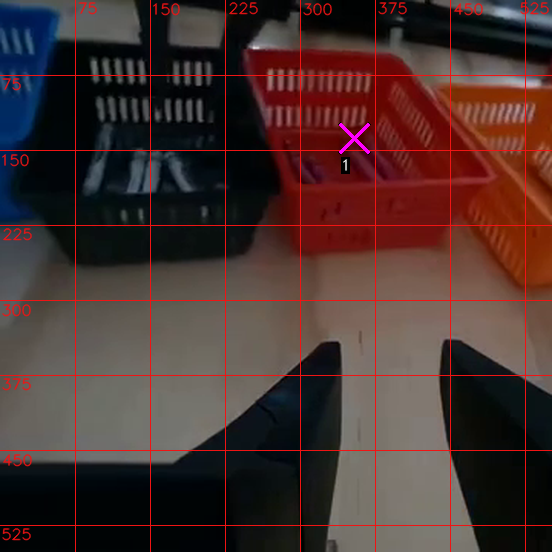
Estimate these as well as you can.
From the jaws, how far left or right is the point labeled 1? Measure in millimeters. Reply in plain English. With respect to the gripper tips, the lateral displacement of the point labeled 1 is 4 millimeters left.
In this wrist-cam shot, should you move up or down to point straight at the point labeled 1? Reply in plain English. For the jaws to point directly at the point labeled 1, the camera frame direction is up.
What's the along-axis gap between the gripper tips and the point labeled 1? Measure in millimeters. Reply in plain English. Looking down the gripper's axis, the fingertips are behind the point labeled 1 by 280 millimeters.
